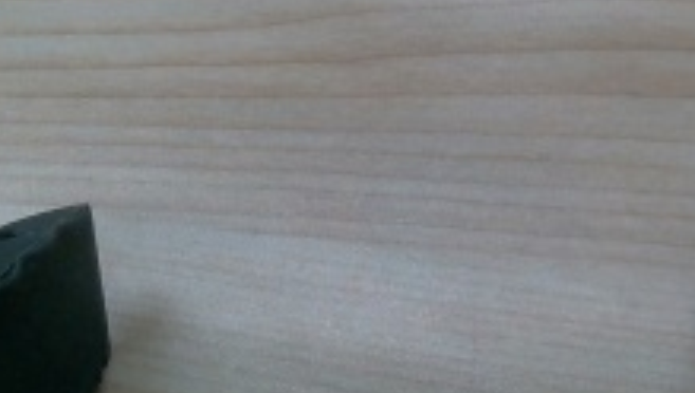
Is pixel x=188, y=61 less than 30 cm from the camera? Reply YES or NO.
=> YES
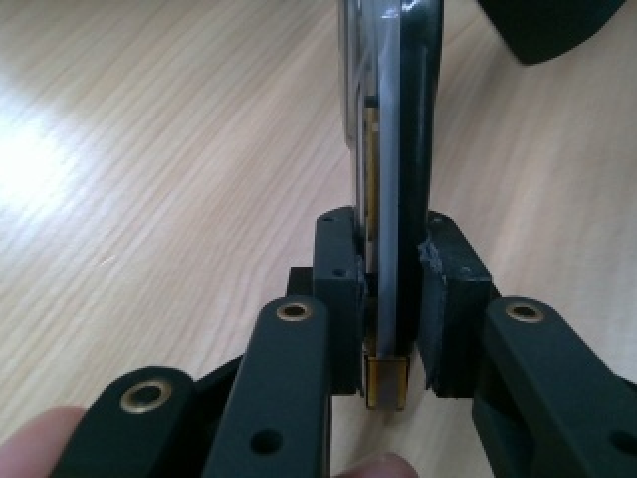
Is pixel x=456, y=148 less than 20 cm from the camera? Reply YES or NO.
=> YES
